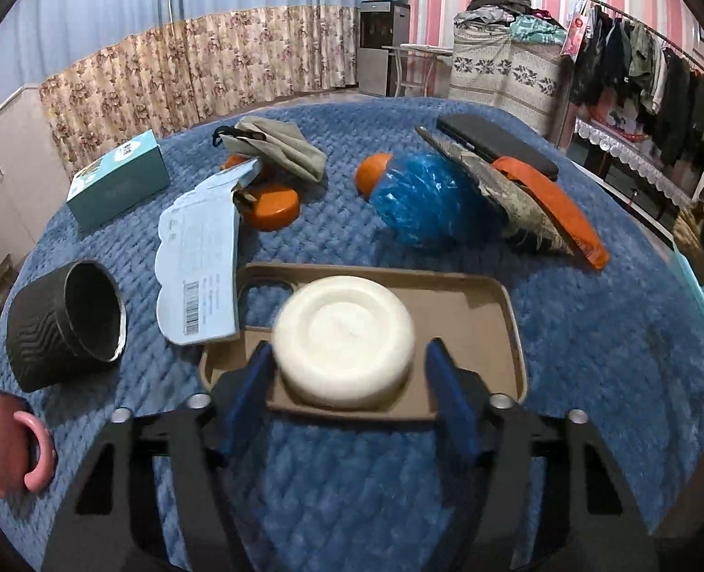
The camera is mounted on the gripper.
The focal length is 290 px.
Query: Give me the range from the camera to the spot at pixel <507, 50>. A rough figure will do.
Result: 119cm.
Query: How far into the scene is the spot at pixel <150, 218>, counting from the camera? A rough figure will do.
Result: Approximately 20cm.
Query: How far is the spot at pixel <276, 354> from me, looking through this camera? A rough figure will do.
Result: 12cm or so.
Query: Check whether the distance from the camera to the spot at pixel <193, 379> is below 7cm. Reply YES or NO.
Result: NO
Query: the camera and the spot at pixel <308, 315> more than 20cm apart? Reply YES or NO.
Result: NO
